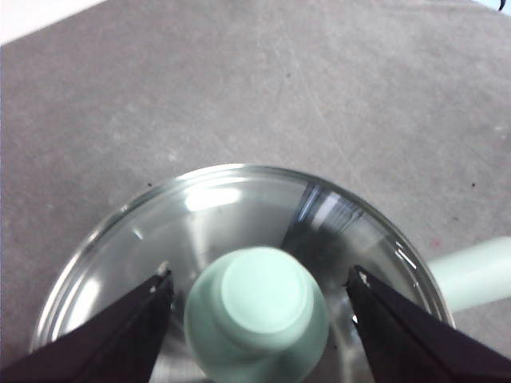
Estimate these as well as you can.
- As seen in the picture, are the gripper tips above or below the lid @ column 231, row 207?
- Below.
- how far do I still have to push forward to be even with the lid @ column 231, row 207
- 5.9 centimeters.
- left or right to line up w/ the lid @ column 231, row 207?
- Left.
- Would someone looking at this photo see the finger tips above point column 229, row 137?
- No.
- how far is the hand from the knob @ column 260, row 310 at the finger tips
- 1.9 centimeters.
